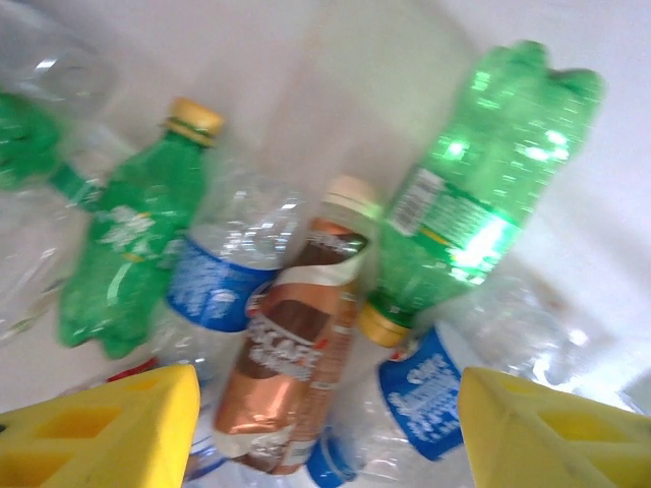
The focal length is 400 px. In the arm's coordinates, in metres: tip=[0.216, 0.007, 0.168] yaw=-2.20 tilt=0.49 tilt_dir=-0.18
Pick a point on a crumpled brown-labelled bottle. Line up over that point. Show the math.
Crumpled brown-labelled bottle: at (295, 376)
Going straight down, the gripper lands at: (380, 299)
Gap right in the picture ≈ -0.039 m
Gap up in the picture ≈ -0.036 m
Picture right, in the arm's axes = (cos(yaw), sin(yaw)) = (cos(-2.20), sin(-2.20)) = (-0.589, -0.808)
Picture up, in the arm's axes = (-sin(yaw), cos(yaw)) = (0.808, -0.589)
Move = gap right × picture right + gap up × picture up = -0.039 × (-0.589, -0.808) + (-0.036) × (0.808, -0.589) = (-0.006, 0.053) m
Goal = tip + move = (0.216, 0.007) + (-0.006, 0.053) = (0.210, 0.060) m
Distance to move = √((-0.006)² + 0.053²) = 0.053 m
Already lined up (within 0.02 m)? 0.053 ≥ 0.02, so no
